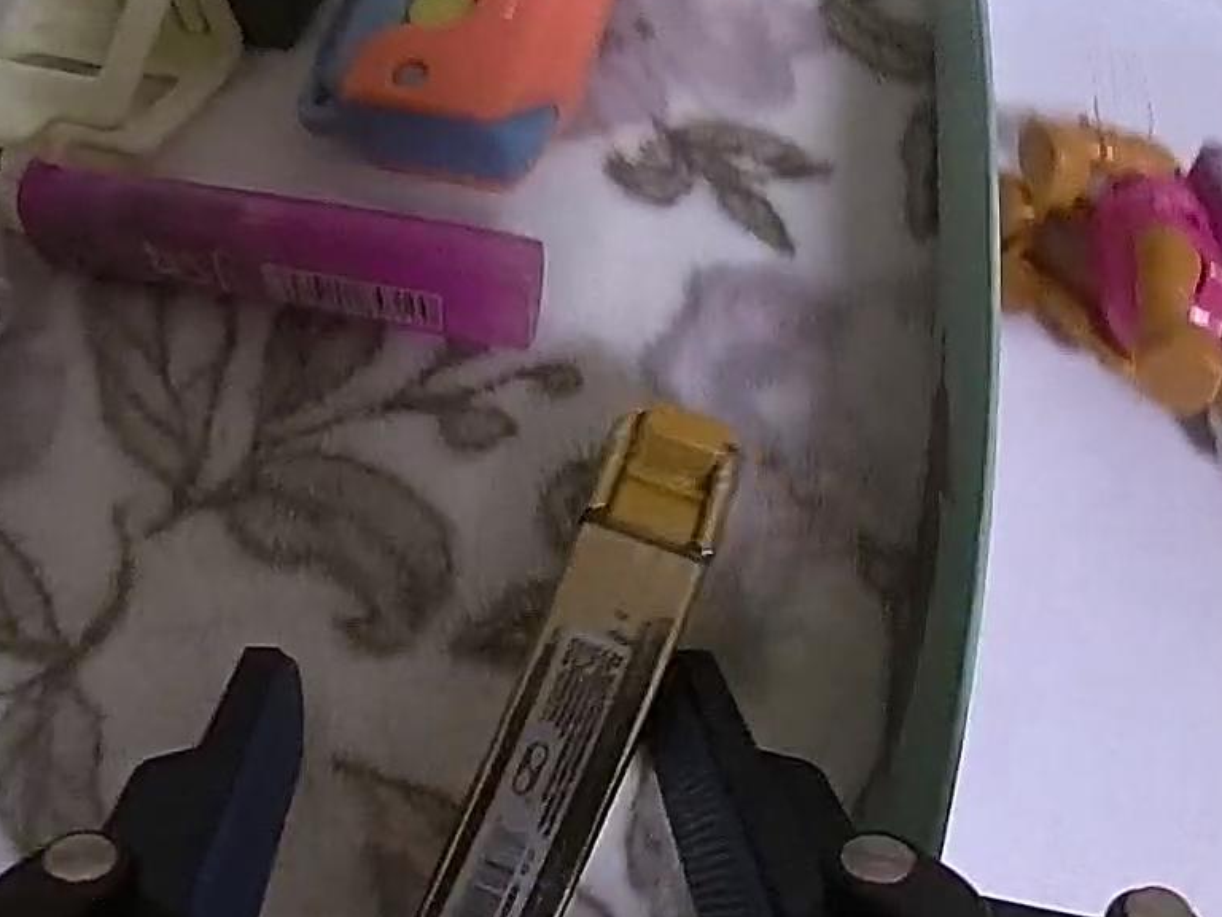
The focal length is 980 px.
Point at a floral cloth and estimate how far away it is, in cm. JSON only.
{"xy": [196, 438], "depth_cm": 14.2}
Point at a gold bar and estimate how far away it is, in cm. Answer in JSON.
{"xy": [556, 741], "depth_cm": 10.8}
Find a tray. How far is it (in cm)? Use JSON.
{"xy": [955, 311], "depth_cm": 12.2}
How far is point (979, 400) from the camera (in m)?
0.105
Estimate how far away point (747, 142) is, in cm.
15.0
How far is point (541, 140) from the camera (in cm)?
14.4
